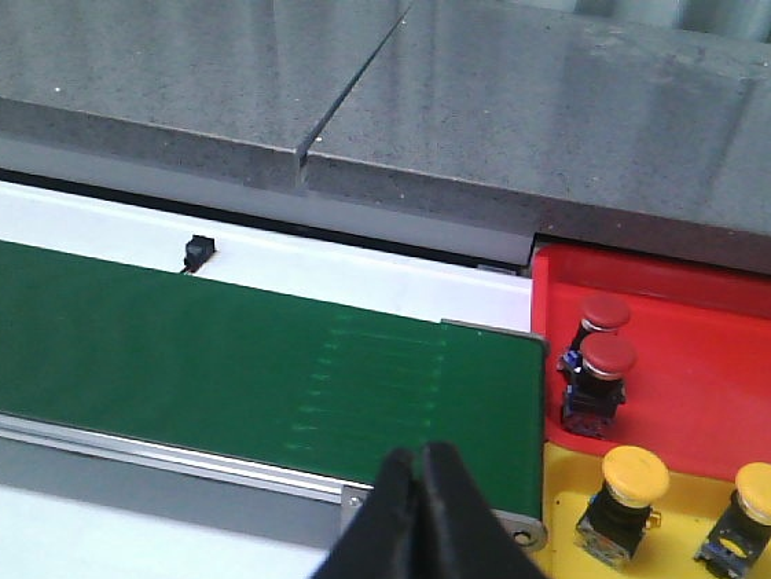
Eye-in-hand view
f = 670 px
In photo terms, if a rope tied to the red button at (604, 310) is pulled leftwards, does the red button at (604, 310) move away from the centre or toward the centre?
toward the centre
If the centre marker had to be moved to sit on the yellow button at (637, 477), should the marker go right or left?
right
